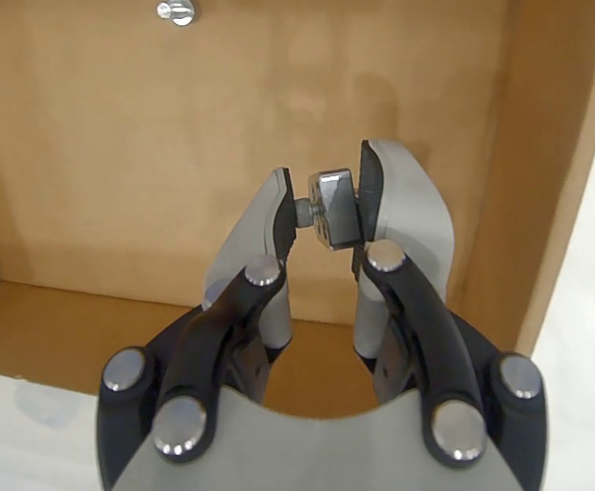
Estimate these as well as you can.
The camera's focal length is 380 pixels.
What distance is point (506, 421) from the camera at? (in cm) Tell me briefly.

In this image, the depth of point (506, 421) is roughly 6.8 centimeters.

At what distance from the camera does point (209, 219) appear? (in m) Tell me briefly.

Point (209, 219) has a depth from the camera of 0.212 meters.

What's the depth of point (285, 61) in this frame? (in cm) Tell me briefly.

The range from the camera to point (285, 61) is 15.9 centimeters.

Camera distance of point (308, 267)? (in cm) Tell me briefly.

The z-distance from the camera to point (308, 267) is 21.9 centimeters.

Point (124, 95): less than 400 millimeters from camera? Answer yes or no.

Yes.

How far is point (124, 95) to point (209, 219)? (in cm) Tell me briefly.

The real-world distance between point (124, 95) and point (209, 219) is approximately 7.8 centimeters.

